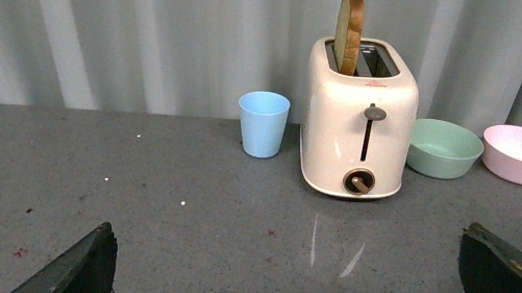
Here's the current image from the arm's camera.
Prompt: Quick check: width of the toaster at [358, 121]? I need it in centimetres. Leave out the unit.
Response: 13.3

